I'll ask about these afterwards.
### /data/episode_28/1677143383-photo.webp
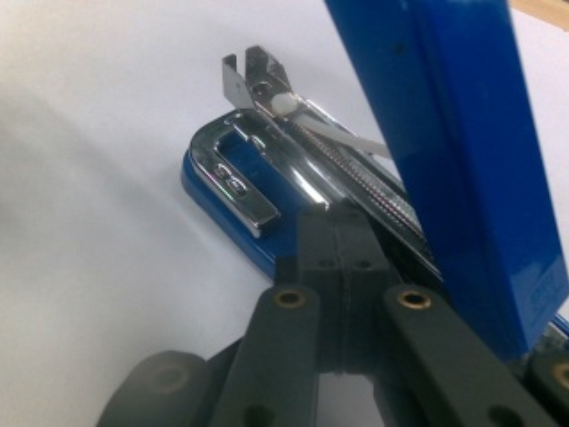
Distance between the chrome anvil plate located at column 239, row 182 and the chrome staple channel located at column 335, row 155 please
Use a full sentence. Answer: Taking depth into account, the chrome anvil plate located at column 239, row 182 and the chrome staple channel located at column 335, row 155 are 3.2 centimetres apart.
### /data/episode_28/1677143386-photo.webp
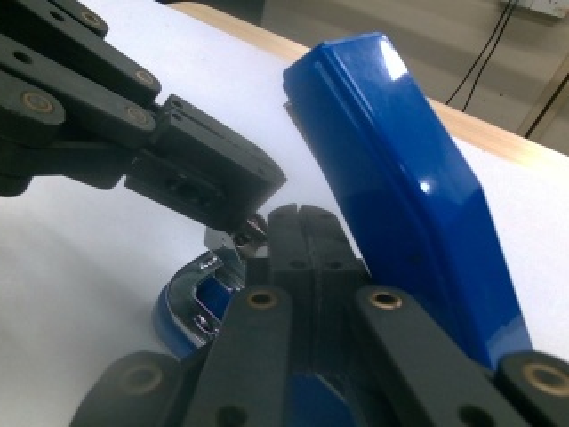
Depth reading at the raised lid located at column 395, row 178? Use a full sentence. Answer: The camera depth at the raised lid located at column 395, row 178 is 6.8 centimetres.
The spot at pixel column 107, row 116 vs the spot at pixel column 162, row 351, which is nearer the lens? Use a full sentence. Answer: From the camera's viewpoint, the closer of the spot at pixel column 107, row 116 and the spot at pixel column 162, row 351 is the spot at pixel column 107, row 116.
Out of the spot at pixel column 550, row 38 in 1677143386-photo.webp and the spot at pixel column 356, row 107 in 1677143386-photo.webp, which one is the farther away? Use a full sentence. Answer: Of the spot at pixel column 550, row 38 in 1677143386-photo.webp and the spot at pixel column 356, row 107 in 1677143386-photo.webp, the more remote from the camera is the spot at pixel column 550, row 38 in 1677143386-photo.webp.
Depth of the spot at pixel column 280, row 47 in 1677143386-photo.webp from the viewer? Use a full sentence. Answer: The camera depth at the spot at pixel column 280, row 47 in 1677143386-photo.webp is 40.2 centimetres.
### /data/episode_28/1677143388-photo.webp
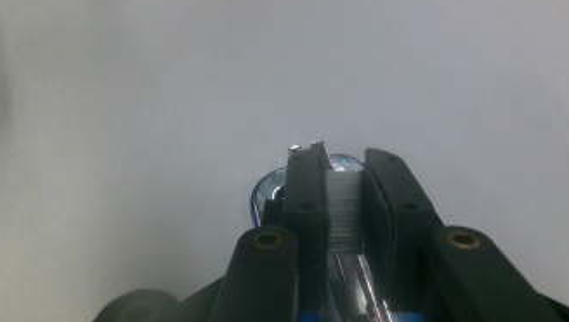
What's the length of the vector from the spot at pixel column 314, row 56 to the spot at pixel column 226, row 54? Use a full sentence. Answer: Measured in 3D, the distance from the spot at pixel column 314, row 56 to the spot at pixel column 226, row 54 is 5.2 centimetres.
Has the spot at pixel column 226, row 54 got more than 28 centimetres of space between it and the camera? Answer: No
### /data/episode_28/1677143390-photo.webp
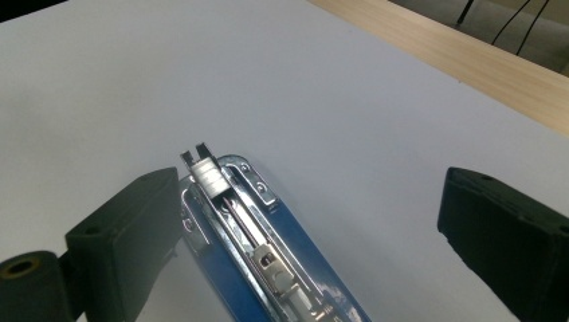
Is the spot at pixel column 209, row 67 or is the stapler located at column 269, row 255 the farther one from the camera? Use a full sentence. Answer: Given the spot at pixel column 209, row 67 and the stapler located at column 269, row 255, the farther one from the lens is the spot at pixel column 209, row 67.
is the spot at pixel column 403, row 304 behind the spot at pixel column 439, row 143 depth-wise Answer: No
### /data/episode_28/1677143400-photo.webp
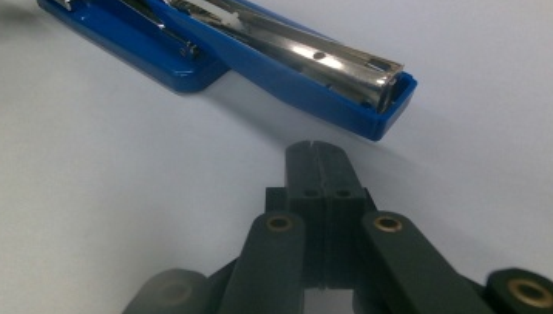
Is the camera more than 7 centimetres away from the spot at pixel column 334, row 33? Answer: Yes
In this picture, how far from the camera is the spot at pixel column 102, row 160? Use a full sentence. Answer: The distance between the lens and the spot at pixel column 102, row 160 is 13.4 centimetres.
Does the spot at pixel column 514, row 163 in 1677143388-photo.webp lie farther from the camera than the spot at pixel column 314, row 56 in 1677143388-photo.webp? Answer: No
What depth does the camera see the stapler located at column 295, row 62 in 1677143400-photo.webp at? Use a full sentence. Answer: Seen from the camera, the stapler located at column 295, row 62 in 1677143400-photo.webp lies at a depth of 11.4 centimetres.
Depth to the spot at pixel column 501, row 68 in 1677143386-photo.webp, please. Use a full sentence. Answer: The camera is separated from the spot at pixel column 501, row 68 in 1677143386-photo.webp by 118.4 centimetres.
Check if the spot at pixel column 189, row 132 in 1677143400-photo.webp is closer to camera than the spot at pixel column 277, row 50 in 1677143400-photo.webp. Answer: No
